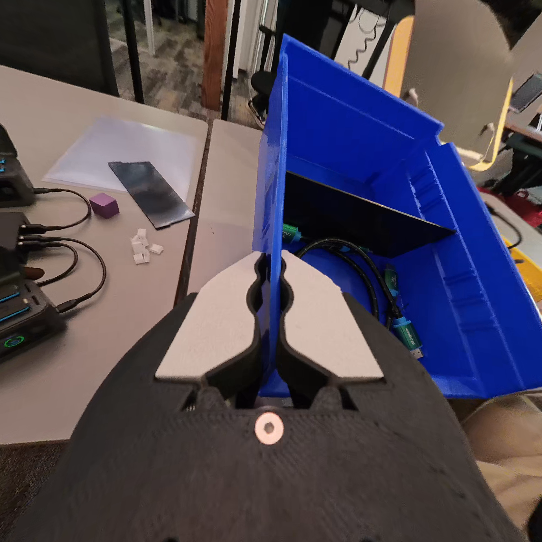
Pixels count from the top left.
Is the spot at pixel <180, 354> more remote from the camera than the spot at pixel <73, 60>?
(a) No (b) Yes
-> a
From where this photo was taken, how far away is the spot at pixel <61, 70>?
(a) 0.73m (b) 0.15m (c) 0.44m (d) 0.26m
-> a
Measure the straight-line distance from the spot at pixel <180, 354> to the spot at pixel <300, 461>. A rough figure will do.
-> 0.04m.
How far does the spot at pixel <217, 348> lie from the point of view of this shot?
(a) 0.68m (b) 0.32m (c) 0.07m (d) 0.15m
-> c
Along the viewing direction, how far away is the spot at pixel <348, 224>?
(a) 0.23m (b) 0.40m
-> a
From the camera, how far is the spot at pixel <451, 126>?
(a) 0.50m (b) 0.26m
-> a
